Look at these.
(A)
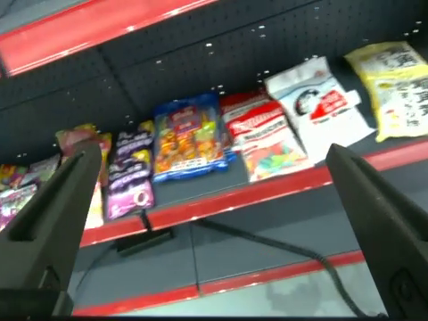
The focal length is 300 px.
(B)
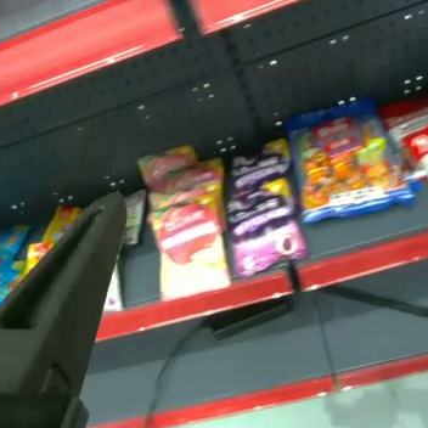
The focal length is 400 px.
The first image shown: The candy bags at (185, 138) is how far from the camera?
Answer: ~65.4 cm
